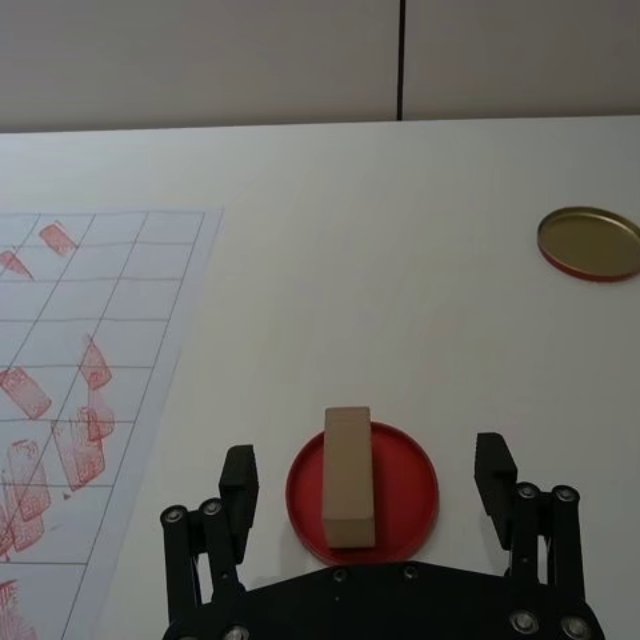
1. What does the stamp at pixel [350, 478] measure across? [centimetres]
Approx. 2 cm
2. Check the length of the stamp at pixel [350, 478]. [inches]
Approx. 2 in
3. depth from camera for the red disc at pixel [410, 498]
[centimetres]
Approx. 22 cm
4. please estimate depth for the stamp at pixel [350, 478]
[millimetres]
Approx. 195 mm
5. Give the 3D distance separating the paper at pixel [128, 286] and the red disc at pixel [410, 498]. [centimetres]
Approx. 21 cm
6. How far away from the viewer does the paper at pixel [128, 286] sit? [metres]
Approx. 0.32 m
